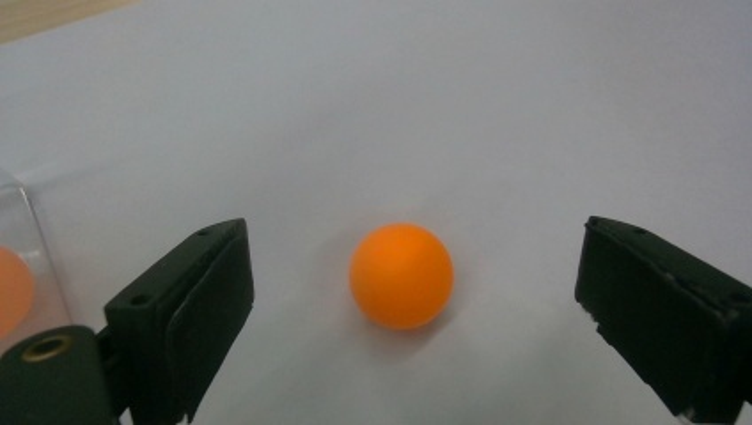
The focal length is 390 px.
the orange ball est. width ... 38 millimetres
